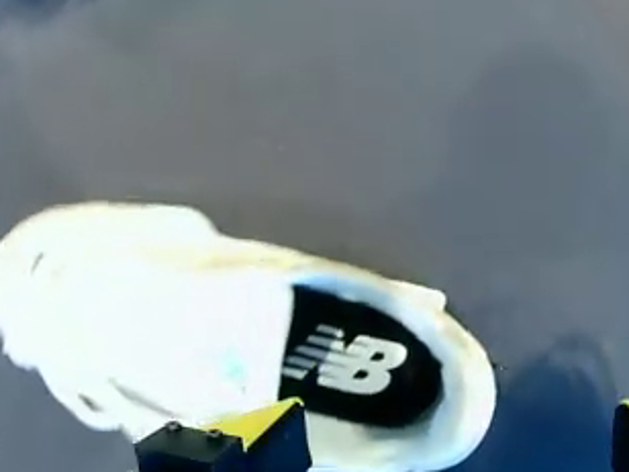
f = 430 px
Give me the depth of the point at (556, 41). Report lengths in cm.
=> 27.0 cm
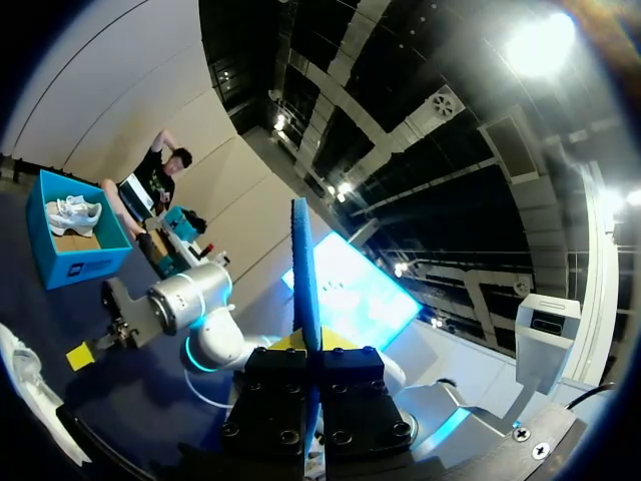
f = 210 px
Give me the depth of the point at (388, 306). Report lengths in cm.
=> 147.3 cm
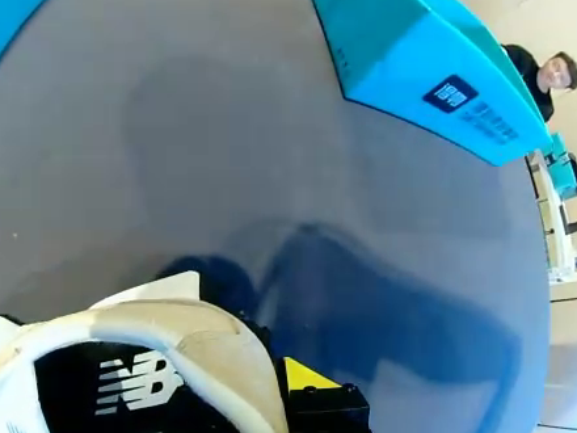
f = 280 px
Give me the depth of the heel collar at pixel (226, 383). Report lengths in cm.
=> 6.6 cm
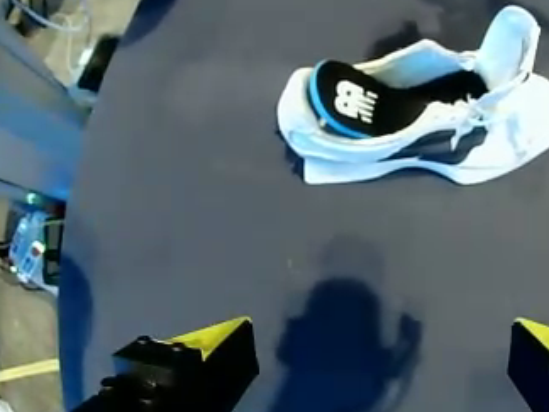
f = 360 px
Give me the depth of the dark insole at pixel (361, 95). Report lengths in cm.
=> 26.9 cm
